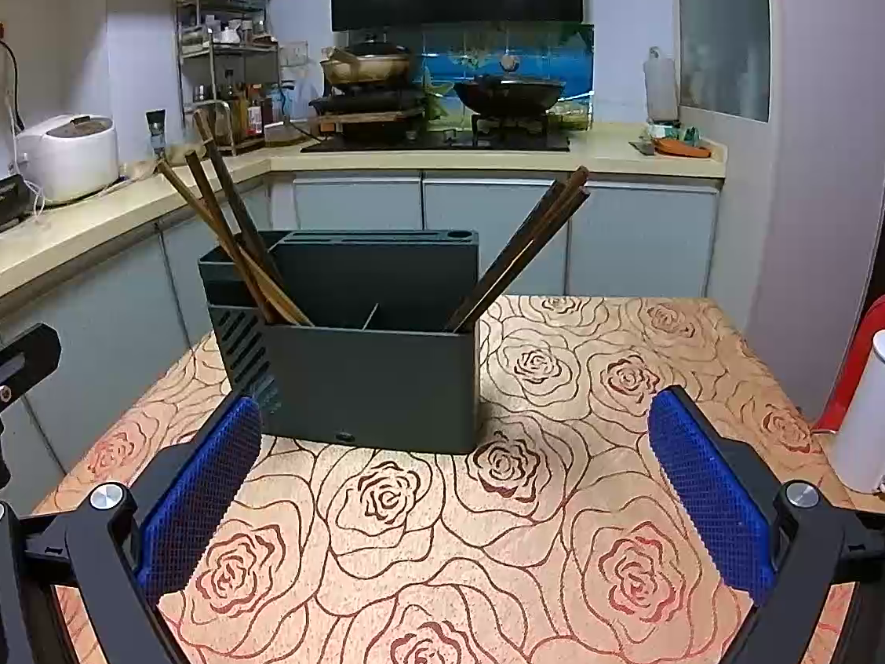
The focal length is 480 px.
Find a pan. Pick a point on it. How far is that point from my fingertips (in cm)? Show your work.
Where the fingertips would meet: at (458, 395), depth: about 12.9 cm
Pan: at (491, 95), depth: about 122.4 cm
Forward = object depth - fingertip depth = 122.4 - 12.9 = 109.5 cm
Right of the fingertips: about 9.6 cm
Down from the fingertips: about -47.6 cm
Distance = sqrt(forward^2 + right^2 + down^2) = sqrt(109.5^2 + 9.6^2 + (-47.6)^2) = 119.8 cm
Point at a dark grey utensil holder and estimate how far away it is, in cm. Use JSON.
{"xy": [378, 375], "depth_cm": 34.3}
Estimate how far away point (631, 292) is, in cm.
119.5
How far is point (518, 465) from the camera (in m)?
0.35
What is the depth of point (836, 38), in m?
0.64
